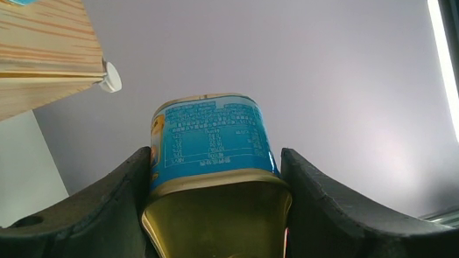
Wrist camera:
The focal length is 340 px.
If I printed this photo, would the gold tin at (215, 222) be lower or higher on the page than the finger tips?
lower
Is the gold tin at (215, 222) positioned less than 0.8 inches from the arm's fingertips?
no
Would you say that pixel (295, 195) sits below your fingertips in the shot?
yes
